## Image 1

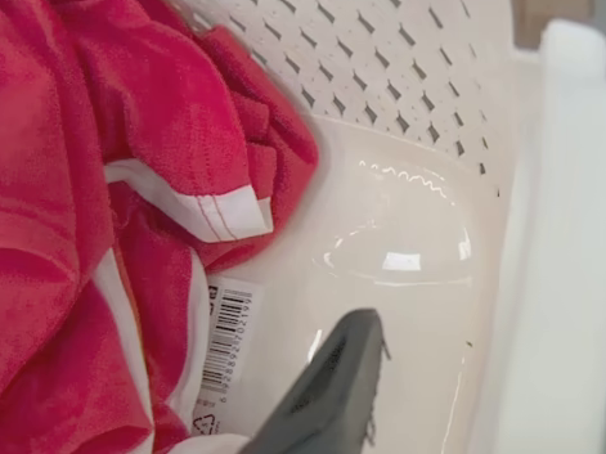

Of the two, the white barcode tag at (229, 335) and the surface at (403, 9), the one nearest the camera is the surface at (403, 9).
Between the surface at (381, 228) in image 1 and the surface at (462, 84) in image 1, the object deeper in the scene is the surface at (381, 228) in image 1.
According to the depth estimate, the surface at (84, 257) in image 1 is 0.184m from the camera.
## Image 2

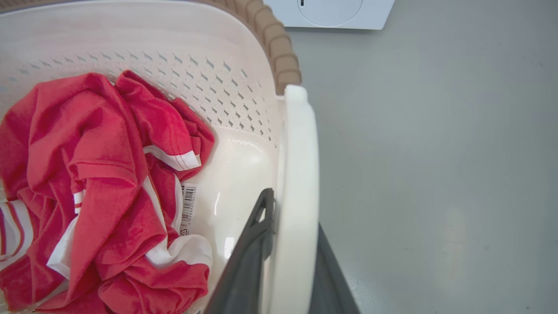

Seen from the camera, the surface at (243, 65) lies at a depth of 0.119m.
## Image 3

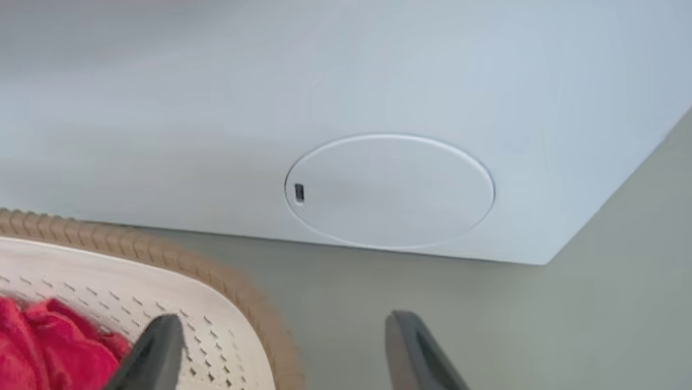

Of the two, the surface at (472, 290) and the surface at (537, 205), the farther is the surface at (472, 290).
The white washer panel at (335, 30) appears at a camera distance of 0.180m.
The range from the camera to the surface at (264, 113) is 0.221m.
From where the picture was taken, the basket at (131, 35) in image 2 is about 0.118m away.
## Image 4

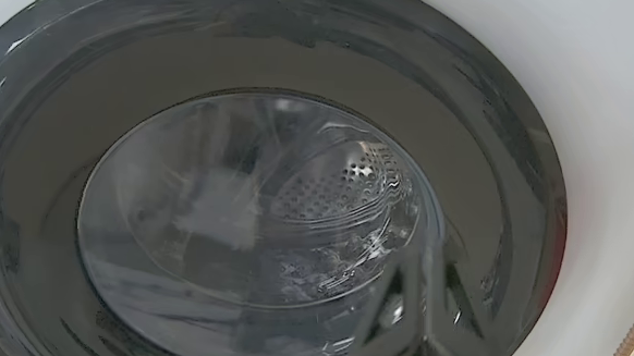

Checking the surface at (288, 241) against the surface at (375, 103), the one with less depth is the surface at (375, 103).
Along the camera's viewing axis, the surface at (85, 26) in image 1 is 0.195m out.
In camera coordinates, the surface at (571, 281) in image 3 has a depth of 0.329m.
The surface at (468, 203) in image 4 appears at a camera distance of 0.425m.
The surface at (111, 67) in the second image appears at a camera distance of 0.155m.
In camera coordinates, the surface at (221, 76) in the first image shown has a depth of 0.198m.
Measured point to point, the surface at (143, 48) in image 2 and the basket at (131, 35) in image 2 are 0.011m apart.
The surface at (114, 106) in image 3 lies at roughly 0.223m from the camera.
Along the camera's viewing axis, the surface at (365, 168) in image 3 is 0.251m out.
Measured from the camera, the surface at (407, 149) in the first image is 0.211m away.
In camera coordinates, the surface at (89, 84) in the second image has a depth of 0.159m.
